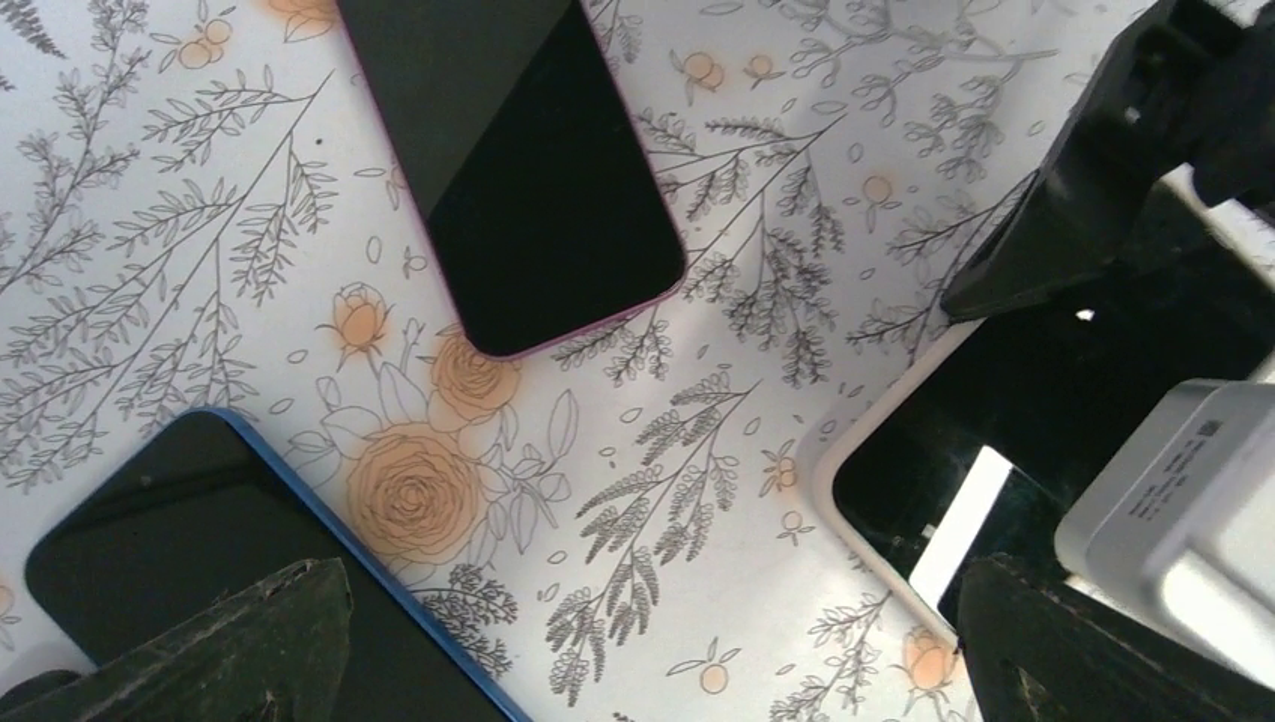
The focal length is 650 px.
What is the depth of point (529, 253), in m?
0.194
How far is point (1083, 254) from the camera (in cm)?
12.8
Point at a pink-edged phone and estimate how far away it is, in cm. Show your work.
Pixel: (513, 166)
Opposite edges: (409, 187), (623, 104)
Size in the image = √((623 − 409)² + (187 − 104)²) = 230 px
Physical size ≈ 7.0 cm
Distance from the camera = focal length × physical size ÷ size in the image = 650 × 7.0 ÷ 230 = 19.8 cm
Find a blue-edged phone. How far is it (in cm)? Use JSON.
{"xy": [181, 542], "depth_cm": 18.0}
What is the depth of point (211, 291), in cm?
19.6
